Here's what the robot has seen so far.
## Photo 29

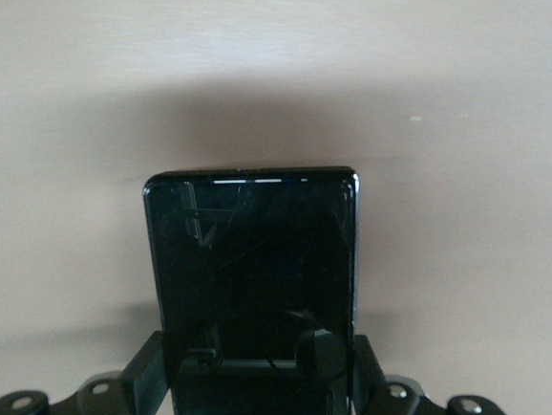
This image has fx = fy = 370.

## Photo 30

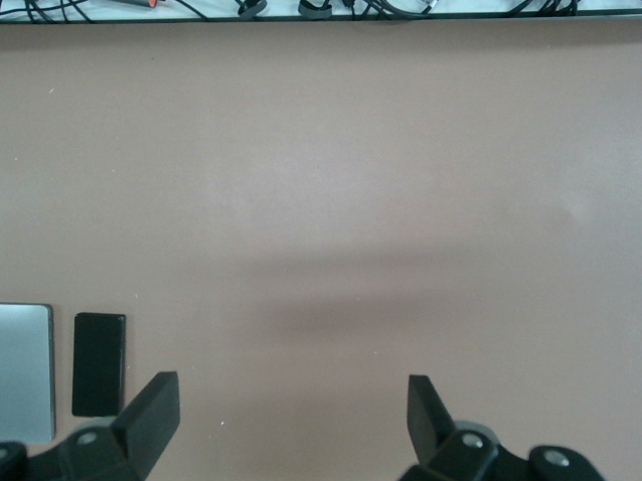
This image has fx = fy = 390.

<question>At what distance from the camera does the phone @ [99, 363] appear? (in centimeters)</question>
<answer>57.8</answer>
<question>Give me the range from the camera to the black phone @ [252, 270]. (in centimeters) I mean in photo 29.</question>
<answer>12.4</answer>
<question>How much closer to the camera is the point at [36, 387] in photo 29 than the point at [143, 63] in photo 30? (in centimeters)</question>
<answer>38.6</answer>
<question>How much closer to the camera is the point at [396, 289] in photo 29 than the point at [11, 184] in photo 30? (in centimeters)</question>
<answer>41.0</answer>
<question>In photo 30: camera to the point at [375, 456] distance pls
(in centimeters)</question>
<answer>59.9</answer>
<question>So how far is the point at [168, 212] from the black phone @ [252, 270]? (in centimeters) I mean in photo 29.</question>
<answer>3.3</answer>
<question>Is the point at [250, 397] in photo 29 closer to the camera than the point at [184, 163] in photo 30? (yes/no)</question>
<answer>yes</answer>
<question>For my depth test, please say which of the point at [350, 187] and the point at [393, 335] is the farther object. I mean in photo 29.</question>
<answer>point at [393, 335]</answer>
